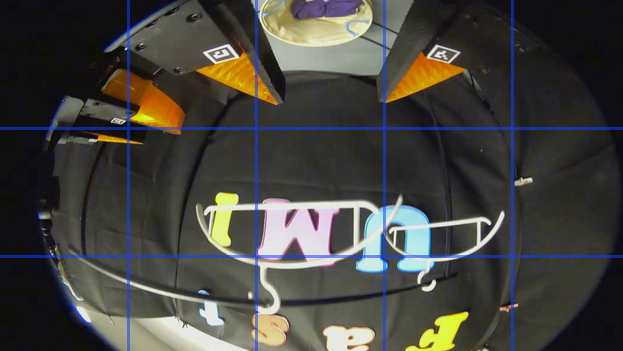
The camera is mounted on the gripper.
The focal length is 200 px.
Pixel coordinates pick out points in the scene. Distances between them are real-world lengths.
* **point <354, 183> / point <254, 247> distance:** 537mm
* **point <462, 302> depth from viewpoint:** 497mm
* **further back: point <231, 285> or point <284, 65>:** Point <284, 65>
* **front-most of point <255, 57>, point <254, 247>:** Point <255, 57>
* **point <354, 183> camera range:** 781mm
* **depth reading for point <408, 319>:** 550mm
